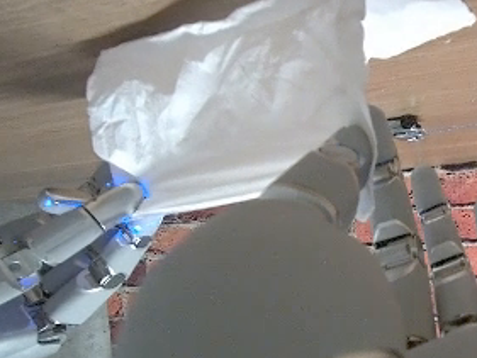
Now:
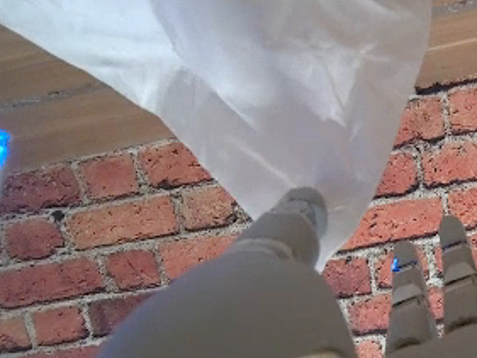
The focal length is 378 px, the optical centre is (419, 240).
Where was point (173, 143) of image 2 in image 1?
hidden
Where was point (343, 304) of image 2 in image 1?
hidden
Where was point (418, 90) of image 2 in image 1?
out of view
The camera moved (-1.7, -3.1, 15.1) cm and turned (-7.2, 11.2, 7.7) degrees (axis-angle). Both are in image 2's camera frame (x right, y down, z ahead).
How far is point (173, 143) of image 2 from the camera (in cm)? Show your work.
In image 1: hidden, so can't triangulate
Estimated depth ≈ 58.0 cm
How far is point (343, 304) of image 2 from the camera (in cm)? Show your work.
In image 1: hidden, so can't triangulate
Estimated depth ≈ 63.3 cm
